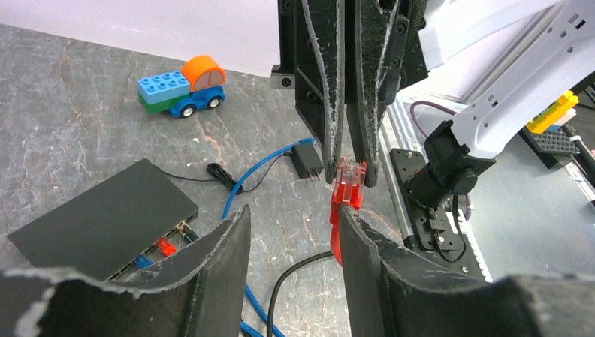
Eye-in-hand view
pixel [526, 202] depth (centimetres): 64.1
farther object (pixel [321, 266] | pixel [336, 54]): pixel [321, 266]
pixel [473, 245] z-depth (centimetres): 53.0
